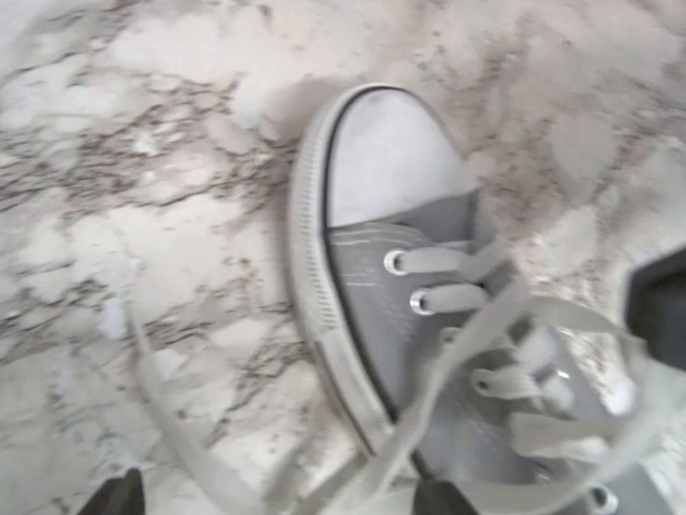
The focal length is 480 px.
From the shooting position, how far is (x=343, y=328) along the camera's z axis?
170 mm

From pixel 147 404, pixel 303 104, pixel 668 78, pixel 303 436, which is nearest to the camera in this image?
pixel 147 404

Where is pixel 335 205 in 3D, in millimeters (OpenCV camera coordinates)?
(-4, -17, 173)

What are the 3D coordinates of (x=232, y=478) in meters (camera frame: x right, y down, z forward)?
(-0.038, 0.069, 0.161)

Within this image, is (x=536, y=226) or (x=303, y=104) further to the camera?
(x=536, y=226)

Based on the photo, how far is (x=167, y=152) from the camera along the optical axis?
0.597 ft

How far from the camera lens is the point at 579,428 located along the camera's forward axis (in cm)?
15.3

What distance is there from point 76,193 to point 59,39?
6.3cm

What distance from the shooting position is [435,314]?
177 millimetres

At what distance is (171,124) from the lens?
186 millimetres

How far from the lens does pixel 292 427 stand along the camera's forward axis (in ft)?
0.58

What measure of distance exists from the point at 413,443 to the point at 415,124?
0.351 ft

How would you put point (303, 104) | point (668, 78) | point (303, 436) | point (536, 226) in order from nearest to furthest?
point (303, 436) → point (303, 104) → point (536, 226) → point (668, 78)

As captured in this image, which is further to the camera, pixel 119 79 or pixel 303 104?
pixel 303 104

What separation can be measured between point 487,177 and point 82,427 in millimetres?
218

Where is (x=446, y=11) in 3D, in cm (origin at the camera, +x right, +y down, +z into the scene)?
(6.0, -14.0, 29.5)

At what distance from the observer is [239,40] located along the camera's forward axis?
21.5 cm

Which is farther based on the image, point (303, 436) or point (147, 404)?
point (303, 436)

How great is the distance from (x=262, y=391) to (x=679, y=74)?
41.3 cm

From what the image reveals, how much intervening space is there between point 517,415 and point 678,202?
0.25m

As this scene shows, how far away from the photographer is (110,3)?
189 millimetres

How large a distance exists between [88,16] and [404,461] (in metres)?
0.20

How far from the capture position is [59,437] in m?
0.14
